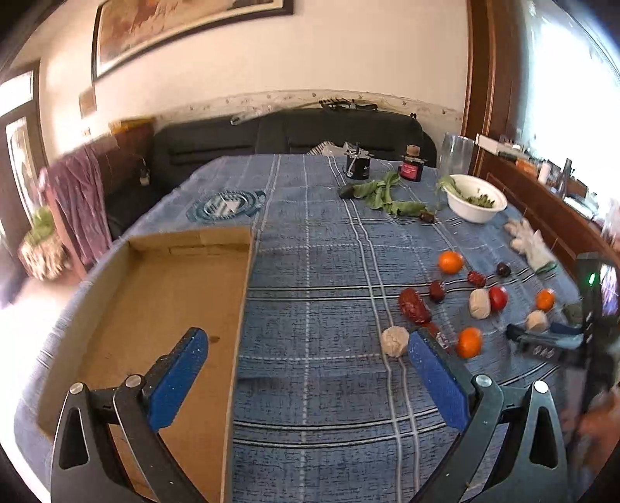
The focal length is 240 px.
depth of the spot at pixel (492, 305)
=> approximately 22.4 cm
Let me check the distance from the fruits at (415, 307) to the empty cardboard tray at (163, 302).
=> approximately 27.5 cm
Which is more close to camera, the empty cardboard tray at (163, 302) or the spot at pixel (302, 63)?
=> the empty cardboard tray at (163, 302)
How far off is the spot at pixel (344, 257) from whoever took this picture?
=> approximately 30.7 cm
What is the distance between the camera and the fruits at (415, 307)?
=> approximately 21.9 cm
